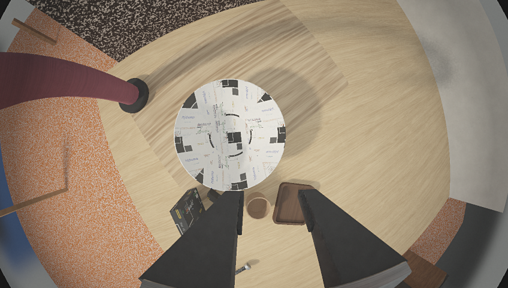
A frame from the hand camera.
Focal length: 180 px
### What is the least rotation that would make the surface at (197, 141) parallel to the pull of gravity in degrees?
38

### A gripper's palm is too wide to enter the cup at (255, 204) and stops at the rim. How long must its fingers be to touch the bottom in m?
0.037

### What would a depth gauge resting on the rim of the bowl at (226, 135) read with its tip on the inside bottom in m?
0.081

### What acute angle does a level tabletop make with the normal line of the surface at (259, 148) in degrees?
38

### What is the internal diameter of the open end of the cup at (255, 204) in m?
0.051

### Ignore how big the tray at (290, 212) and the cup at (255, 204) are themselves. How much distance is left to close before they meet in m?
0.022

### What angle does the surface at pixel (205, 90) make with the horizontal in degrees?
58

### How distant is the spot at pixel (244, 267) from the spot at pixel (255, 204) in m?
0.200

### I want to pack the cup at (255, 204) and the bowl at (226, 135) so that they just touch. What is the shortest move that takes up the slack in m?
0.052

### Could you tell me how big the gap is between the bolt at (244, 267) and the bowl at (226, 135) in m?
0.253

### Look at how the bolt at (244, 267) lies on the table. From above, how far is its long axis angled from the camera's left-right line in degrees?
37

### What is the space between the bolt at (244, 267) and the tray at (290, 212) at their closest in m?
0.149

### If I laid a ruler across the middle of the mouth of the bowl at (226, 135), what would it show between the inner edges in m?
0.210

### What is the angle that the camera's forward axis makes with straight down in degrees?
7

